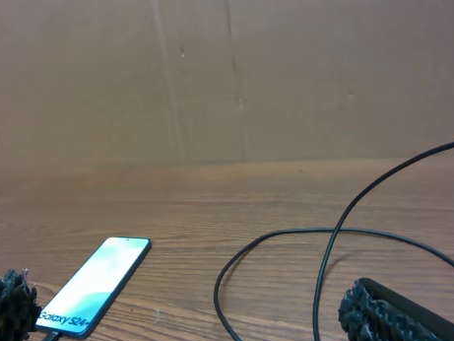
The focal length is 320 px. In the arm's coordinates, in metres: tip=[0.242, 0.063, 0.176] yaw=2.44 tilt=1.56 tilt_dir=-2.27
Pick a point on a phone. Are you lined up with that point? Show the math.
Phone: pixel (74, 311)
Where the gripper would land, going straight down: below the image
Offset right in the image ≈ -0.169 m
Offset up in the image ≈ 0.179 m
Image right, in the arm's axes = (cos(yaw), sin(yaw)) = (cos(2.44), sin(2.44)) = (-0.764, 0.645)
Image up, in the arm's axes = (-sin(yaw), cos(yaw)) = (-0.645, -0.764)
Move = offset right · image right + offset up · image up = -0.169 · (-0.764, 0.645) + 0.179 · (-0.645, -0.764) = (0.014, -0.246) m
Target = tip + move = (0.242, 0.063) + (0.014, -0.246) = (0.256, -0.183) m
Length of the move = √(0.014² + (-0.246)²) = 0.246 m
Lined up (within 0.02 m)? 0.246 ≥ 0.02, so no
